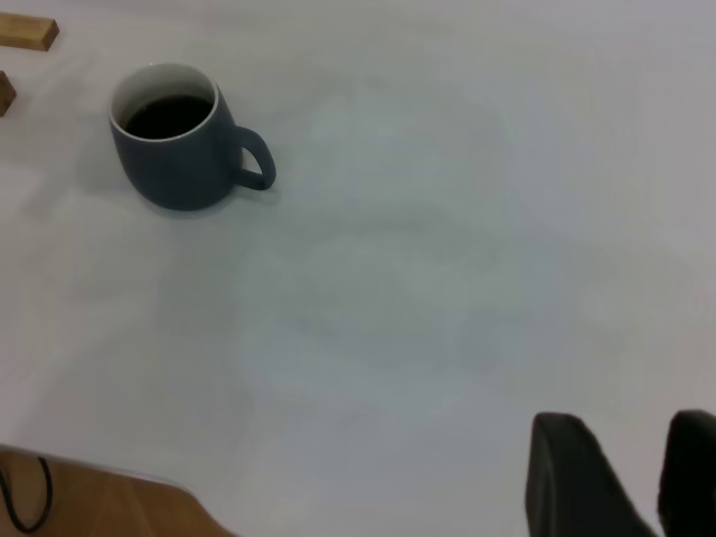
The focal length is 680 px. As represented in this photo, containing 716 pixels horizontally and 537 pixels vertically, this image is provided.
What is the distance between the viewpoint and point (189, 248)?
0.550m

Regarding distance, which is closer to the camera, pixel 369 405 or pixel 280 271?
pixel 369 405

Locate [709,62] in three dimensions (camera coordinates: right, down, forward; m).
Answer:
(0.349, -0.208, 0.670)

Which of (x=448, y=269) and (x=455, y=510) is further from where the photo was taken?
(x=448, y=269)

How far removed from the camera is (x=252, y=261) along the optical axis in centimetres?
54.6

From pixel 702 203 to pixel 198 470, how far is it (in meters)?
0.460

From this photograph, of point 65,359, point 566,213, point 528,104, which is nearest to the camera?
point 65,359

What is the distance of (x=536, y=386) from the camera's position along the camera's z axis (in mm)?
496

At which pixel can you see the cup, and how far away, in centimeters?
[180, 145], 51.5 centimeters

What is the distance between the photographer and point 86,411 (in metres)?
0.481

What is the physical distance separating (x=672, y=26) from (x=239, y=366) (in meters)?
0.552

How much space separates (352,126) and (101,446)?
340mm

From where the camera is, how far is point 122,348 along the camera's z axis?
505 mm

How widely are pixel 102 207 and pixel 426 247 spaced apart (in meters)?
0.271

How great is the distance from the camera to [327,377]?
49.6 cm

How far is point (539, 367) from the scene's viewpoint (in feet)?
1.653

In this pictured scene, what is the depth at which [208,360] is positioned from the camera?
1.646 ft

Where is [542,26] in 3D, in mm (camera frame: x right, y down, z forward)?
(191, -250, 690)
